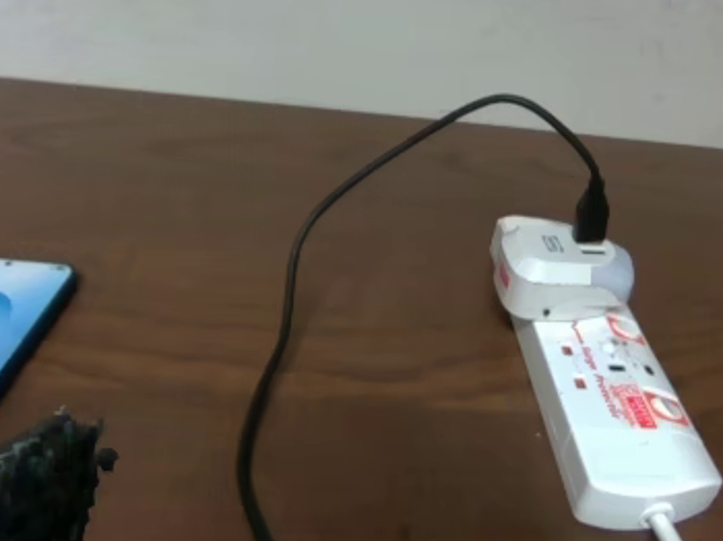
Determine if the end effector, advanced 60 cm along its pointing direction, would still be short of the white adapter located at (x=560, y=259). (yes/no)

no

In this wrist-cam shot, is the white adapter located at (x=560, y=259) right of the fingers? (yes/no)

yes

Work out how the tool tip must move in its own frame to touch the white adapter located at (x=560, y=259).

8.1 cm to the right, 9.4 cm down and 23.4 cm forward

